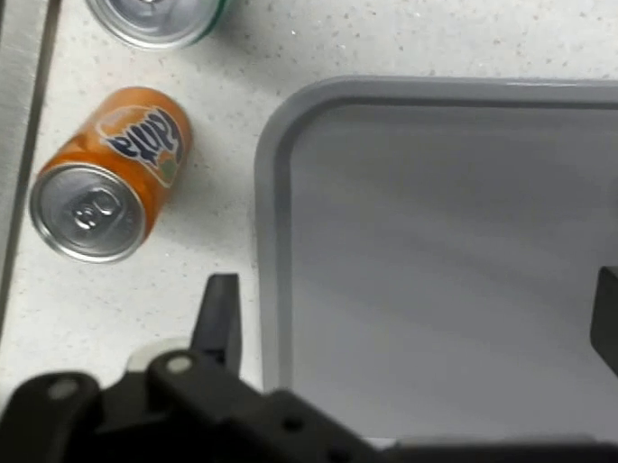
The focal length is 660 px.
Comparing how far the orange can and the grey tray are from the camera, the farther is the grey tray.
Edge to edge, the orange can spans 5.3 centimetres.
